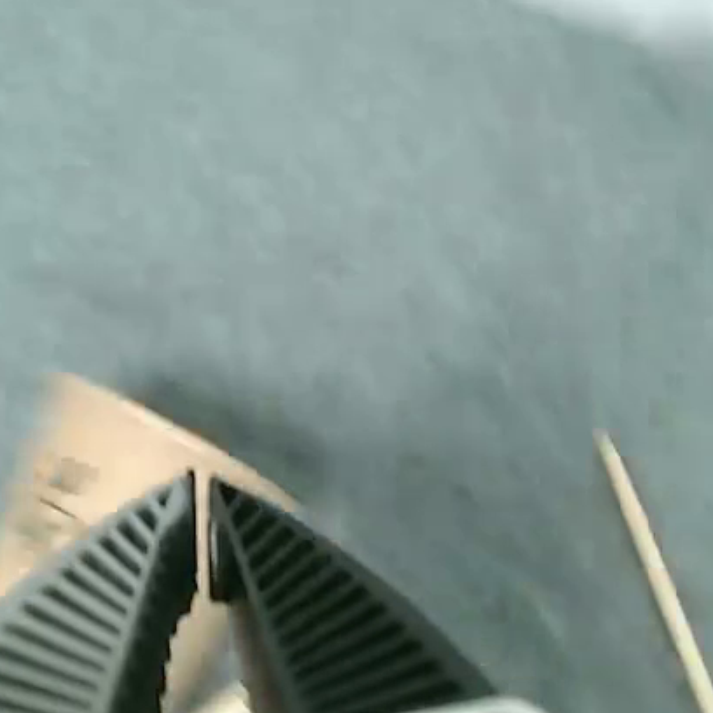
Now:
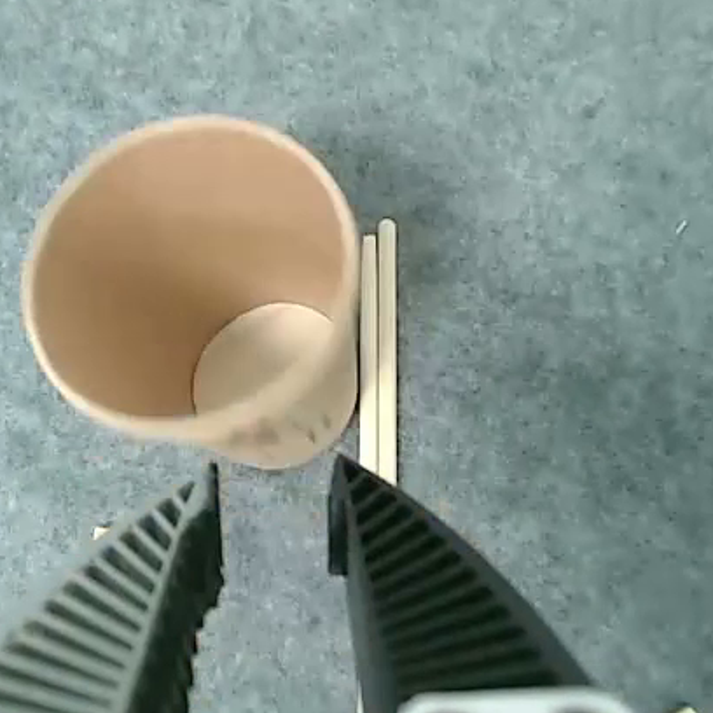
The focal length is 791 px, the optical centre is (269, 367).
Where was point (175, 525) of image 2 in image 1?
on the gripper
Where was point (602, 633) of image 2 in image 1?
hidden
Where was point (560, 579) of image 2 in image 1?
hidden
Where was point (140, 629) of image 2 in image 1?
on the gripper
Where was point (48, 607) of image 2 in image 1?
on the gripper
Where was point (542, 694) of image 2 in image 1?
on the gripper
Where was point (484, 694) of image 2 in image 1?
on the gripper
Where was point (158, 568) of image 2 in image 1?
on the gripper
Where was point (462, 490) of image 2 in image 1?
hidden
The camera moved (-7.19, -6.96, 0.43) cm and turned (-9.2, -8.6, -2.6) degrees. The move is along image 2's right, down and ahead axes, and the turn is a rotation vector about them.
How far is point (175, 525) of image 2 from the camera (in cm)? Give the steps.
Match in image 1: it moves with the camera, so can't triangulate
Depth by eye ≈ 11.5 cm
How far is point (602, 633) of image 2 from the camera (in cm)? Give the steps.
Match in image 1: hidden, so can't triangulate
Depth by eye ≈ 25.3 cm
